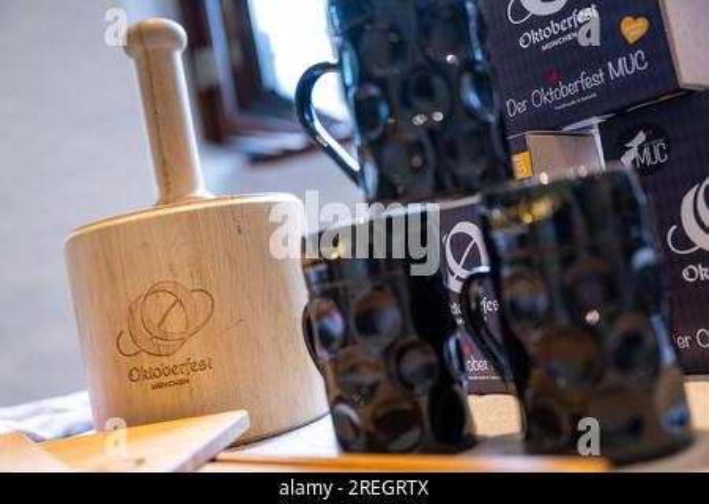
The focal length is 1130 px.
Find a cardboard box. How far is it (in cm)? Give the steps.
Pixel: (457, 273)
Edge pixels: (456, 200), (484, 394)
Size in the image = sqrt((484 - 456)^2 + (394 - 200)^2) = 196 px
True size: about 13.5 cm
Distance from the camera = focal length * true size / size in the image = 1130 * 13.5 / 196 = 77.8 cm
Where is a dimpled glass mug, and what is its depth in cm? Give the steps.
Pixel: (580, 315)
Edge pixels: (542, 177), (624, 460)
Size in the image = sqrt((624 - 542)^2 + (460 - 177)^2) = 295 px
True size: about 13.6 cm
Distance from the camera = focal length * true size / size in the image = 1130 * 13.6 / 295 = 52.1 cm
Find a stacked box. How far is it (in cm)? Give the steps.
Pixel: (555, 153)
Edge pixels: (512, 155), (602, 150)
Size in the image = sqrt((602 - 512)^2 + (155 - 150)^2) = 90 px
True size: about 6.0 cm
Distance from the camera = focal length * true size / size in the image = 1130 * 6.0 / 90 = 75.3 cm
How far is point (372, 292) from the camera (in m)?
0.57
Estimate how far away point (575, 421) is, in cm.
52.6
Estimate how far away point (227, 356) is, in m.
0.69
